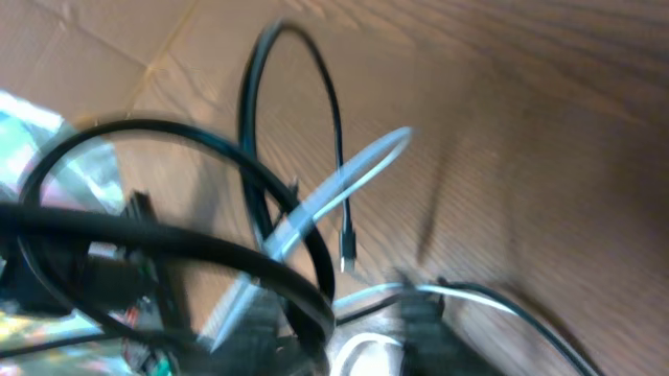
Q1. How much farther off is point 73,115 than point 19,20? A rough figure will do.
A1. about 127 mm

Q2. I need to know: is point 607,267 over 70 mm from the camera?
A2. yep

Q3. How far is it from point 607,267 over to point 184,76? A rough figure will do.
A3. about 697 mm

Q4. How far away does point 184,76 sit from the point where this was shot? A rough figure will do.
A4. about 659 mm

